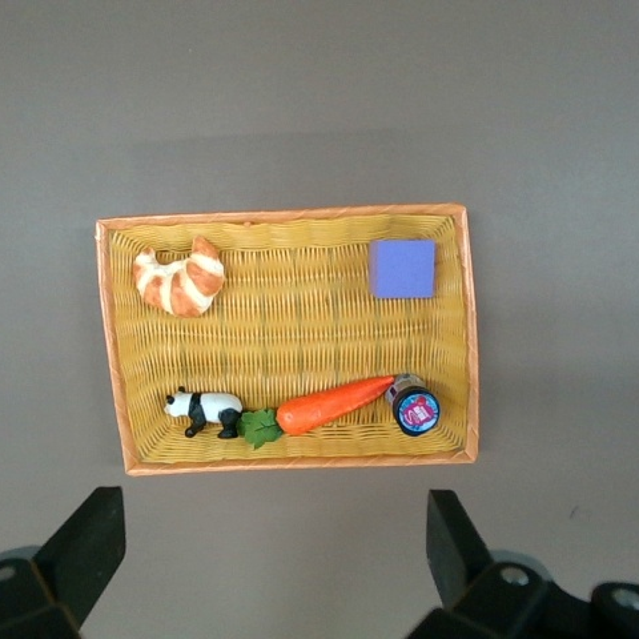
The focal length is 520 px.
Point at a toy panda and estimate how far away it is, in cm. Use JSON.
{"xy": [204, 406], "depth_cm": 59.3}
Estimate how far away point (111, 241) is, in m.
0.554
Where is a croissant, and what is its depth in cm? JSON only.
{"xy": [184, 286], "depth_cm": 56.1}
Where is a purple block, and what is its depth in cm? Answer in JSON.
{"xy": [400, 262], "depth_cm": 54.0}
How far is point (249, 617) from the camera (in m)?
0.658
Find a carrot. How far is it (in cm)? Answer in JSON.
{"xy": [305, 413], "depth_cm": 58.9}
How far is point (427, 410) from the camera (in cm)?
53.6
